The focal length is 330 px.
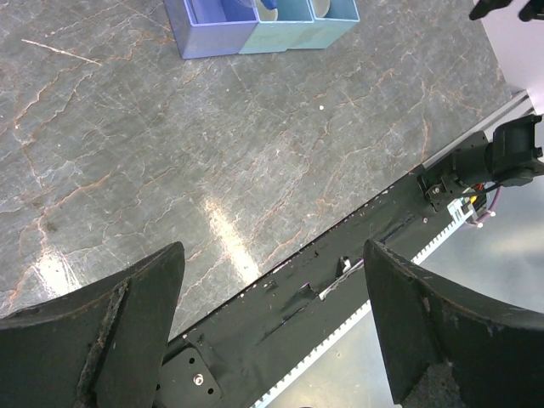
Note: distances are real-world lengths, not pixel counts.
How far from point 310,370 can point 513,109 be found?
2.156ft

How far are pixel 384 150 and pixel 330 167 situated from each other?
108 millimetres

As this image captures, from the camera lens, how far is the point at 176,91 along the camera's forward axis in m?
0.38

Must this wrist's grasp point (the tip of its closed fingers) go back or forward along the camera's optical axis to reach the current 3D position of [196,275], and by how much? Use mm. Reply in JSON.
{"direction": "forward", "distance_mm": 219}

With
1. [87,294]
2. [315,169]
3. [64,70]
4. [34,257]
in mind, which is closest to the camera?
[87,294]

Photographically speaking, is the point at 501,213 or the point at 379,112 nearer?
the point at 379,112

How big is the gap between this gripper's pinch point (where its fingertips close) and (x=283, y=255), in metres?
0.27

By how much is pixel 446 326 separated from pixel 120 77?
384 millimetres

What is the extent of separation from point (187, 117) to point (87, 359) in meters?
0.34

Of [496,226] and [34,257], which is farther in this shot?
[496,226]

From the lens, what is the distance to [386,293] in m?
0.12

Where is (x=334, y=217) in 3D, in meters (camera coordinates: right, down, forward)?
(0.080, 0.016, 0.457)

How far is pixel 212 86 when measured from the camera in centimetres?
39.9

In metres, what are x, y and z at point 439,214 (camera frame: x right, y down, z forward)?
(0.267, 0.015, 0.543)

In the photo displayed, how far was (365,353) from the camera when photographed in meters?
0.45

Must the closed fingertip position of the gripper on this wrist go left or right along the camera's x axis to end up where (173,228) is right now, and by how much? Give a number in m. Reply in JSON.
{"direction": "left", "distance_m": 0.110}

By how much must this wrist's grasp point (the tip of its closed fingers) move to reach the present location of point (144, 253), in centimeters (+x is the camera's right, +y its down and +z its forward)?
(-13.7, 3.2, 19.8)

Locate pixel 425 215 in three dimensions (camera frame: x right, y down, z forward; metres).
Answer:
(0.238, 0.016, 0.529)

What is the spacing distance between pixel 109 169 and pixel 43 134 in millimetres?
66

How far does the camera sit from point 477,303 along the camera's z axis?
0.249 feet

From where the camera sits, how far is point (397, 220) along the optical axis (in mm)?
503

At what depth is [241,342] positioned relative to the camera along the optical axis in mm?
381

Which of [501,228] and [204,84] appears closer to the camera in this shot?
[204,84]

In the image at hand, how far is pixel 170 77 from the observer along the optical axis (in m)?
0.38

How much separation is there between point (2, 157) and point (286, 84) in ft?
1.06

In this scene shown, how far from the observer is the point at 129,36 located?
363 mm

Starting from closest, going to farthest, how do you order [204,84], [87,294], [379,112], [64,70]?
[87,294], [64,70], [204,84], [379,112]
